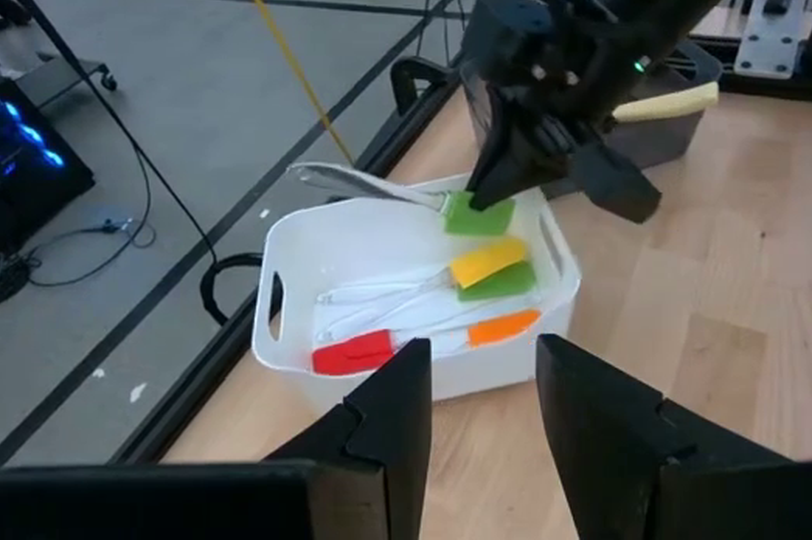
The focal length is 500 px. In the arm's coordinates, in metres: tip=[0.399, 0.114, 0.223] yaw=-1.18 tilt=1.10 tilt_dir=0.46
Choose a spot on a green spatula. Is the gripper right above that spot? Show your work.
Green spatula: at (478, 214)
Where the gripper would land: below the image
Offset right in the image ≈ 0.002 m
Offset up in the image ≈ 0.221 m
Image right, in the arm's axes = (cos(yaw), sin(yaw)) = (cos(-1.18), sin(-1.18)) = (0.381, -0.925)
Image up, in the arm's axes = (-sin(yaw), cos(yaw)) = (0.925, 0.381)
Move = offset right × image right + offset up × image up = 0.002 × (0.381, -0.925) + 0.221 × (0.925, 0.381) = (0.205, 0.082) m
Target = tip + move = (0.399, 0.114) + (0.205, 0.082) = (0.604, 0.196) m
Distance to move = √(0.205² + 0.082²) = 0.221 m
Lined up (within 0.02 m)? 0.221 ≥ 0.02, so no
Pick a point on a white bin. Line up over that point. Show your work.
White bin: at (292, 317)
Where the gripper would land: below the image
Offset right in the image ≈ -0.143 m
Offset up in the image ≈ 0.167 m
Image right, in the arm's axes = (cos(yaw), sin(yaw)) = (cos(-1.18), sin(-1.18)) = (0.381, -0.925)
Image up, in the arm's axes = (-sin(yaw), cos(yaw)) = (0.925, 0.381)
Move = offset right × image right + offset up × image up = -0.143 × (0.381, -0.925) + 0.167 × (0.925, 0.381) = (0.100, 0.196) m
Target = tip + move = (0.399, 0.114) + (0.100, 0.196) = (0.499, 0.310) m
Distance to move = √(0.100² + 0.196²) = 0.220 m
Lined up to begin with (within 0.02 m)? 0.220 ≥ 0.02, so no
